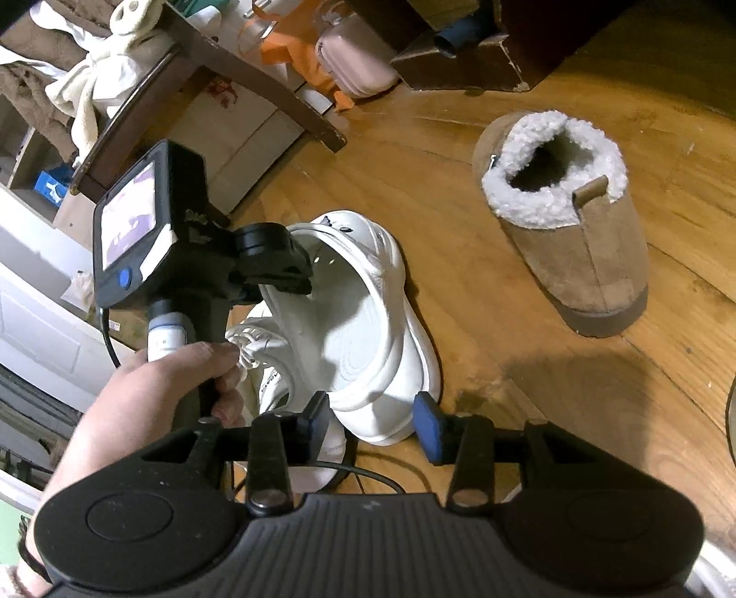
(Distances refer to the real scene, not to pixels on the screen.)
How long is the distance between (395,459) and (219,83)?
1029 mm

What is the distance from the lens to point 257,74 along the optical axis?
1.744ft

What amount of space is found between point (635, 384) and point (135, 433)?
0.255 meters

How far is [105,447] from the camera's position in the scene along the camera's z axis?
0.358 ft

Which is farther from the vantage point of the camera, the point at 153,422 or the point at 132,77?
the point at 132,77

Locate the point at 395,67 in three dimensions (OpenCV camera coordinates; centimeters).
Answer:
(5.5, -50.6, 58.1)

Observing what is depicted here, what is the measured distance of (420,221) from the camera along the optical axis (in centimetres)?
37.2

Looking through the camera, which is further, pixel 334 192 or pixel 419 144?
pixel 334 192

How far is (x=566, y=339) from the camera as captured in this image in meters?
0.203

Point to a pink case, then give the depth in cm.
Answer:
(357,62), 64.4 cm

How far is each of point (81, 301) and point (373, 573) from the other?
1.397m

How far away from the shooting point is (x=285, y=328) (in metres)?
0.286

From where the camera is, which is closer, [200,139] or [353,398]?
[353,398]

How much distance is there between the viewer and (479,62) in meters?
0.383

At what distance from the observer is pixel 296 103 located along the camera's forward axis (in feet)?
1.962

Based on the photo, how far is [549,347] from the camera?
0.685 feet

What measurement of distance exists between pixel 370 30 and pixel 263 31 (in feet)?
1.174

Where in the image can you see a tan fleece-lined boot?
(580, 239)

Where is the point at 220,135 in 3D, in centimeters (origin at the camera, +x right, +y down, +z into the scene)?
(-44.0, -54.4, 88.1)
